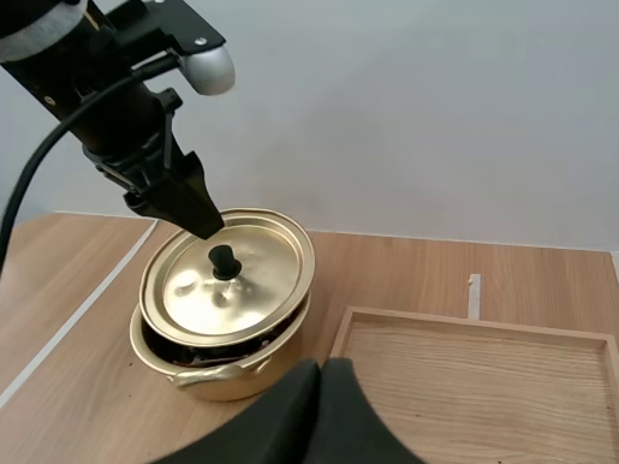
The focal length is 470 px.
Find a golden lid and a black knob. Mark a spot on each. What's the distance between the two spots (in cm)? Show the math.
Golden lid: at (216, 291), depth ≈ 43.5 cm
Black knob: at (226, 267), depth ≈ 43.7 cm
Offset in the image plane ≈ 2.4 cm
Depth offset = 43.7 - 43.5 = 0.2 cm
Straight-line distance = sqrt(offset in the image plane^2 + depth offset^2) = sqrt(2.4^2 + 0.2^2) = 2.4 cm
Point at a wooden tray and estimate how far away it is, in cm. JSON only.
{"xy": [515, 410], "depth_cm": 40.2}
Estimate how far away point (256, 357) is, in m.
0.386
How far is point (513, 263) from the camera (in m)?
0.554
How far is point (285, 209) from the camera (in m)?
0.618
